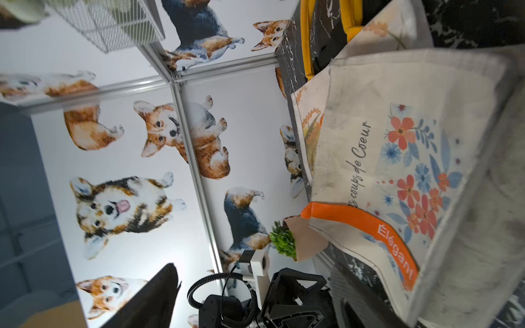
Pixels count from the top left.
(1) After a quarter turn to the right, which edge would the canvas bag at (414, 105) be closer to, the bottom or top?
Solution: bottom
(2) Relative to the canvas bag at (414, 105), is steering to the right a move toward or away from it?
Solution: toward
